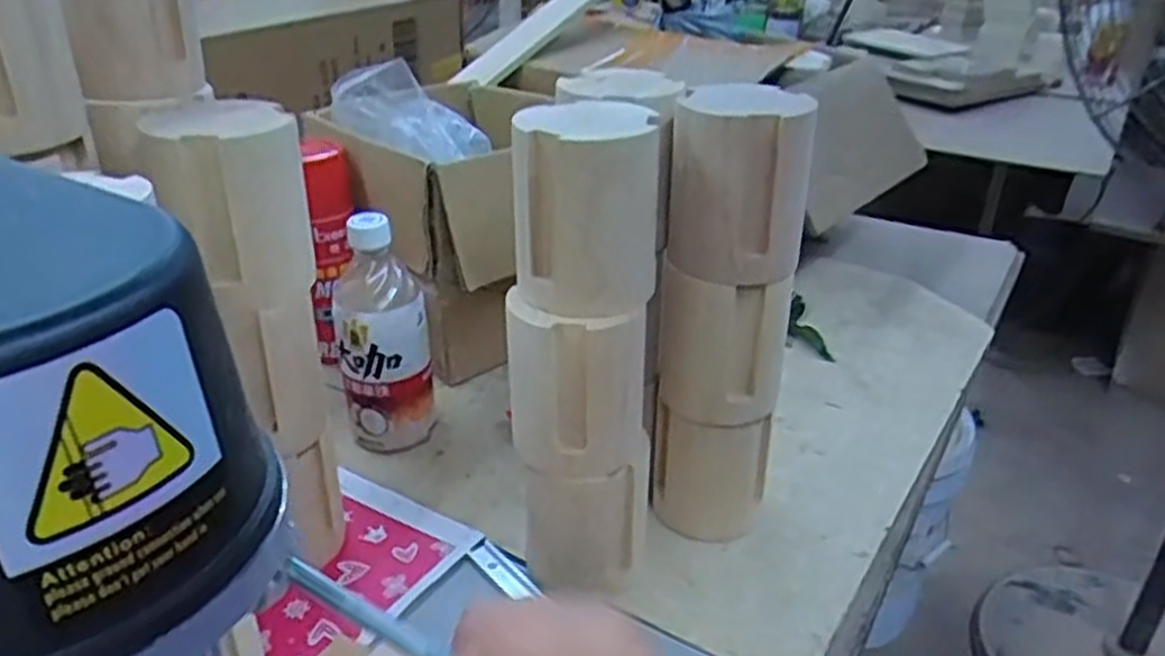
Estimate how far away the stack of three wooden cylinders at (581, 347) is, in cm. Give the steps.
Edges: (587, 100), (572, 589)
True size ≈ 29.0 cm
Size in pixels = √((587 − 572)² + (589 − 100)²) = 489 px
Focal length ≈ 860 px
Depth = focal length × true size / size in pixels = 860 × 29.0 / 489 = 51.0 cm
